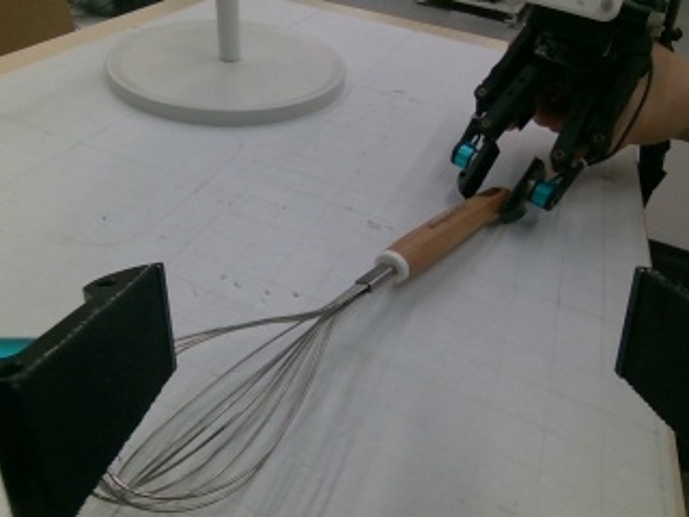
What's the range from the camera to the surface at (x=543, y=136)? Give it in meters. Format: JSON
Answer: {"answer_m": 0.40}
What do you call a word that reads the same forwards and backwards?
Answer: It's called a palindrome, like "level".
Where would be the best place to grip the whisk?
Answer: Around the wooden handle.
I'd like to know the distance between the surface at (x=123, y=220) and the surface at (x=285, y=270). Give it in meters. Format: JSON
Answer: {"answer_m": 0.10}
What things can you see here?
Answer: There's a whisk with a wooden handle, a round pale base with a post, a black mechanical gripper device near someone's arm, and dark gripper jaws at the edges, all around a white tabletop.
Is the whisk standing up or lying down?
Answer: The whisk is lying down on the white surface.
